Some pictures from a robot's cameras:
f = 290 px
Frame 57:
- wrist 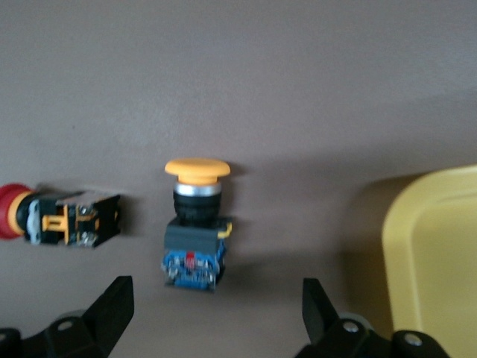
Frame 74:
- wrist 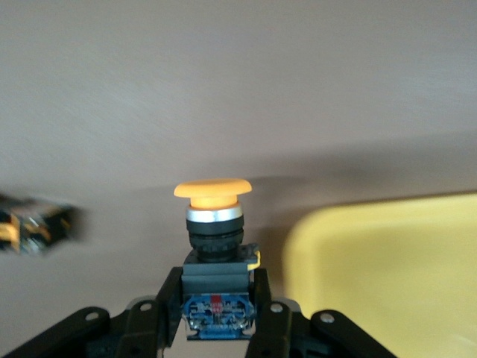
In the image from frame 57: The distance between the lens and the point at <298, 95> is 18.1 centimeters.
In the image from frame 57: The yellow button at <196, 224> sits 17.5 centimeters from the camera.
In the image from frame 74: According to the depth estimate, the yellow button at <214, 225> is 13.9 centimeters from the camera.
